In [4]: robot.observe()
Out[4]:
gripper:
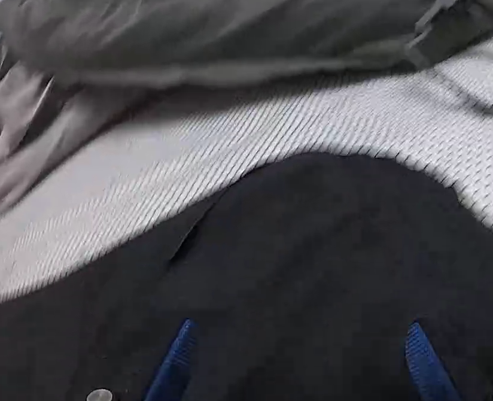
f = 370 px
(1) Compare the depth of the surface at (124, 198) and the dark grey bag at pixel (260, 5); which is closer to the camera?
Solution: That would be the dark grey bag at pixel (260, 5).
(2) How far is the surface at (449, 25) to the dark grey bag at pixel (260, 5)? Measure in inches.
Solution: It's about 8.4 inches.
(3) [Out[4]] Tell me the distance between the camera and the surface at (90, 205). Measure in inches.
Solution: Around 17.7 inches.
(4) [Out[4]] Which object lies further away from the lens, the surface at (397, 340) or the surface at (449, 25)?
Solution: My answer is the surface at (449, 25).
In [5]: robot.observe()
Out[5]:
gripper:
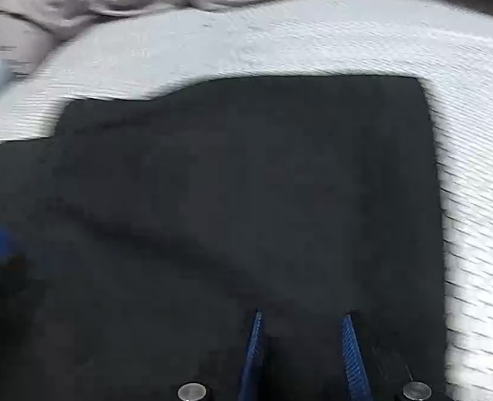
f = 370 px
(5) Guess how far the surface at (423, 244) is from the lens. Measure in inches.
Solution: The depth is 5.4 inches.
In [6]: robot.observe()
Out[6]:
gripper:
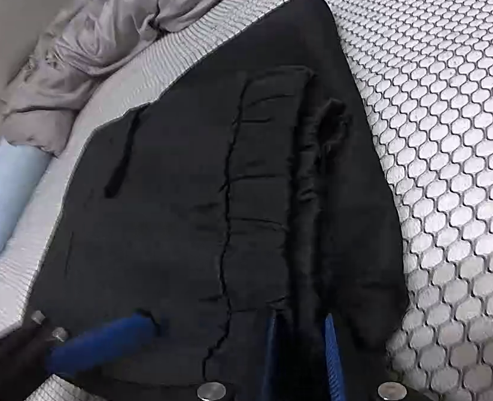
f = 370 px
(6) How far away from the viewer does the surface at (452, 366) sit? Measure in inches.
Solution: About 3.7 inches from the camera.
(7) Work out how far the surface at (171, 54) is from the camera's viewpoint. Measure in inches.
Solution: Depth: 23.4 inches.
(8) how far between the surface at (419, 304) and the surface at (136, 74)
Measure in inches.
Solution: Roughly 27.2 inches.
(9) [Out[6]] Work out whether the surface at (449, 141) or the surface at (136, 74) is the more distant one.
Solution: The surface at (136, 74), it's more distant.
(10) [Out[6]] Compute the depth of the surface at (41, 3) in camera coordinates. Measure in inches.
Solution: The depth is 52.5 inches.
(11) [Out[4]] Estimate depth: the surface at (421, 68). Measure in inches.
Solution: I'd estimate 14.6 inches.
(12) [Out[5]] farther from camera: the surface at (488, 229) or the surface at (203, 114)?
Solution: The surface at (203, 114) is more distant.
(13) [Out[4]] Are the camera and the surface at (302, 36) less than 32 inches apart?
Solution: yes
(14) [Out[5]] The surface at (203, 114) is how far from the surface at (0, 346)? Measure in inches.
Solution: About 6.6 inches apart.
